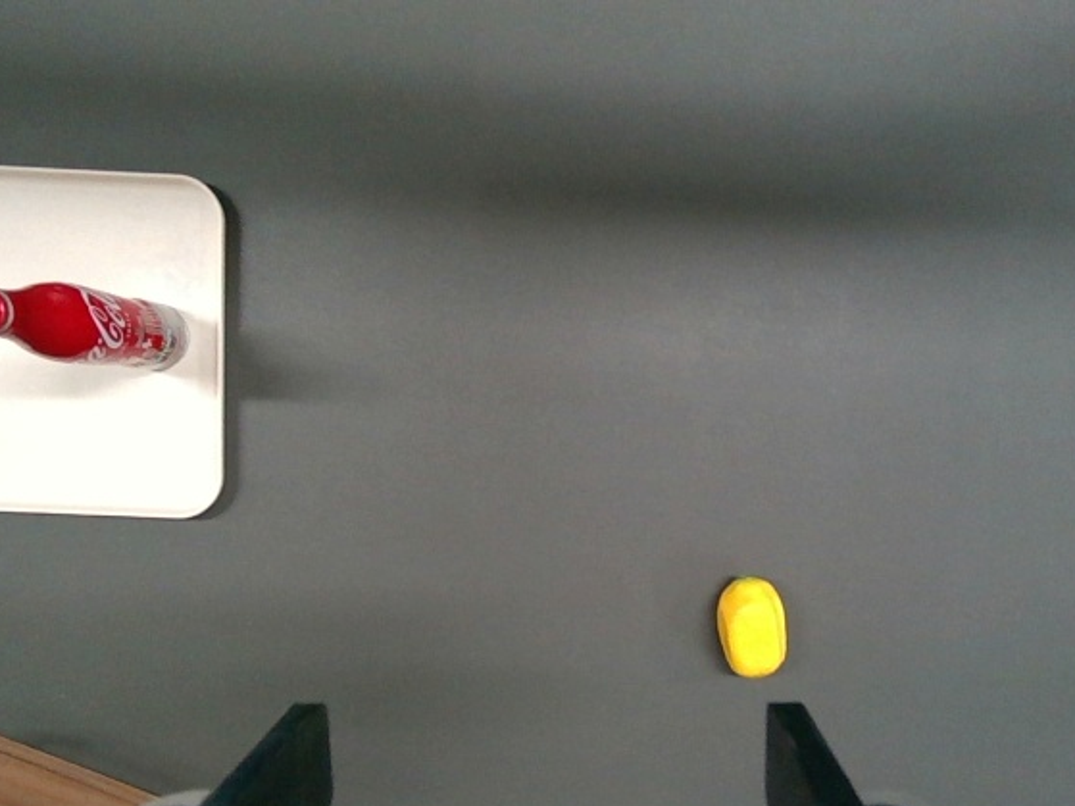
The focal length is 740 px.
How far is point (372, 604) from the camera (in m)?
0.60
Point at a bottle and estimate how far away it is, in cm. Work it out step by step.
Location: (62, 322)
Endpoints: (68, 359), (78, 287)
Size in the image = sqrt((78 - 68)**2 + (359 - 287)**2) = 73 px
Physical size ~ 4.6 cm
Distance from the camera = focal length * physical size / size in the image = 740 * 4.6 / 73 = 46.6 cm
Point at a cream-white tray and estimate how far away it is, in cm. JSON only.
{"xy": [87, 441], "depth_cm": 58.5}
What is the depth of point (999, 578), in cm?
62.1
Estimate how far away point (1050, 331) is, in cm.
60.5
